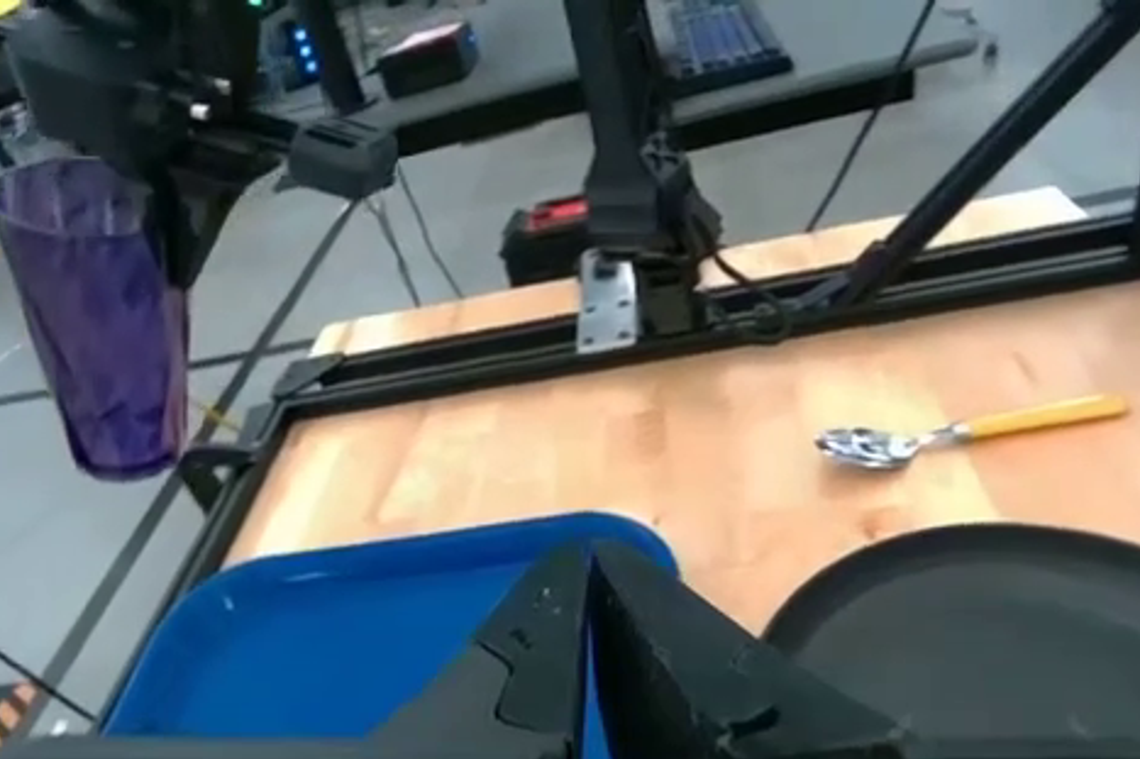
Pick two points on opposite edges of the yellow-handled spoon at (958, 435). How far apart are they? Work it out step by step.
Actual size ≈ 18.4 cm
Edges: (822, 453), (1118, 415)
Apparent size = √((1118 - 822)² + (453 - 415)²) = 298 px
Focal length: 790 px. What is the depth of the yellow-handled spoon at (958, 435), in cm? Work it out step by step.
Depth = focal length · actual size / apparent size = 790 · 18.4 / 298 = 48.8 cm
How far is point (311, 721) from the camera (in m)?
0.476
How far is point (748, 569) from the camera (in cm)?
47.9
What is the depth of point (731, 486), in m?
0.539
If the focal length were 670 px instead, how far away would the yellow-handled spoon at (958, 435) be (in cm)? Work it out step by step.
Depth = focal length · actual size / apparent size = 670 · 18.4 / 298 = 41.4 cm
